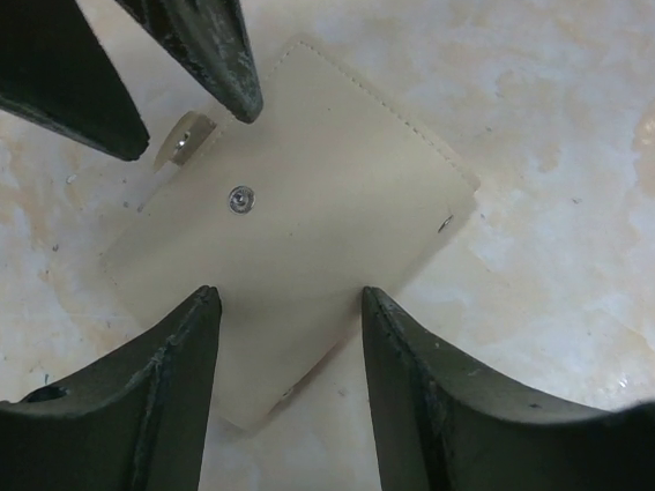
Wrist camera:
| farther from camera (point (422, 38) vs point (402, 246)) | point (422, 38) |
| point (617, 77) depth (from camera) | 16.0 cm |
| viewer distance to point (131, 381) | 7.9 cm |
